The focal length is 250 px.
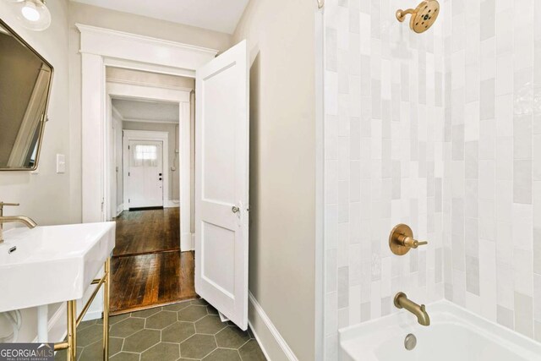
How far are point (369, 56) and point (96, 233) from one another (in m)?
1.61

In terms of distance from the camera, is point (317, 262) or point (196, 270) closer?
point (317, 262)

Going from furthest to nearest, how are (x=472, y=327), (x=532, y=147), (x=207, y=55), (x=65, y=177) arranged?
(x=207, y=55), (x=65, y=177), (x=472, y=327), (x=532, y=147)

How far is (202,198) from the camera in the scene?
7.14ft

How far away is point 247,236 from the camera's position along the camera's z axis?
1.73 m

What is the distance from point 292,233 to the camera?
1.33 m

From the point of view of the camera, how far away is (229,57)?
1.85m

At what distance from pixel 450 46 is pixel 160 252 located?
372 centimetres

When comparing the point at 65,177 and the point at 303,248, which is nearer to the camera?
the point at 303,248

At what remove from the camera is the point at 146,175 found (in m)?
7.11

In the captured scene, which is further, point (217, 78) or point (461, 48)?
point (217, 78)

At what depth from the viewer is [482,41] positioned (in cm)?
113

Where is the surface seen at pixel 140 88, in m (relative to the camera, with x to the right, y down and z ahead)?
(-1.61, -1.14, 3.08)

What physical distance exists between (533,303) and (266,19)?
2.02 metres

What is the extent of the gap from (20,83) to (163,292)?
6.29 feet

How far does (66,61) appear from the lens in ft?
6.42

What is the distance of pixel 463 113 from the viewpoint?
1222 mm

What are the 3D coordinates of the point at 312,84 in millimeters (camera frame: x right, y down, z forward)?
(191, -437, 1133)

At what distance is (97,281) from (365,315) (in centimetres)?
158

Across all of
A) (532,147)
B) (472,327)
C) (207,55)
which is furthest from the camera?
(207,55)

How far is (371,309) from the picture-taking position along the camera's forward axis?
1.15 meters

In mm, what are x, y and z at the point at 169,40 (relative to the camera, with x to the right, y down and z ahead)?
(-982, -1365, 2408)

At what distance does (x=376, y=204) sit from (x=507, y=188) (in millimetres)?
526
